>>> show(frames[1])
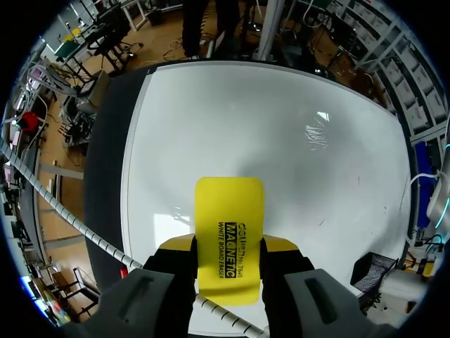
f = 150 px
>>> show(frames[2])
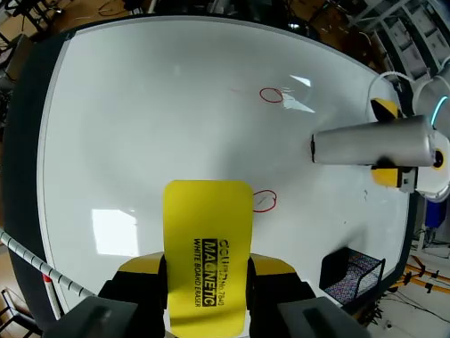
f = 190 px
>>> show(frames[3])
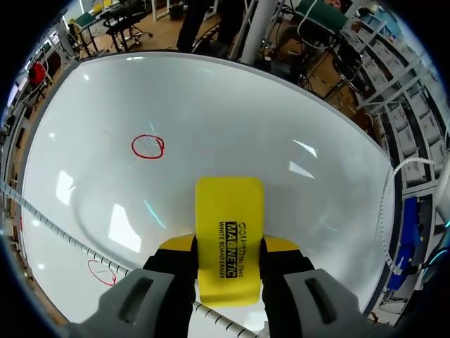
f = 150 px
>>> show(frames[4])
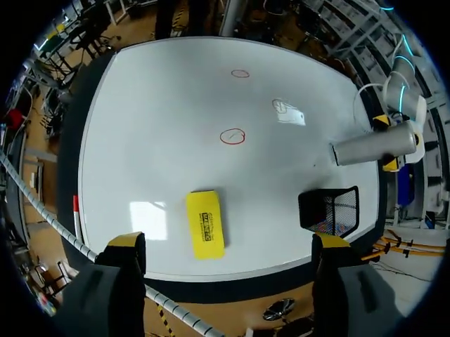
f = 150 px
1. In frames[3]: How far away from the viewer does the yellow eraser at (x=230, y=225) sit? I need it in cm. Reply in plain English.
Its depth is about 9.4 centimeters.
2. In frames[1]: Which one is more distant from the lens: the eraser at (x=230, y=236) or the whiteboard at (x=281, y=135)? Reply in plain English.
It's the whiteboard.
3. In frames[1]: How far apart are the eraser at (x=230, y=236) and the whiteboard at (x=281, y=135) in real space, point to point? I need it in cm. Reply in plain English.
It's about 18.6 centimeters.
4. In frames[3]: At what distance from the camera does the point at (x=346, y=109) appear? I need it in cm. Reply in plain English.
Looks like 113.7 centimeters.
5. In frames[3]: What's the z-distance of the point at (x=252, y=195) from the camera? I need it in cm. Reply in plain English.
About 10.0 centimeters from the camera.
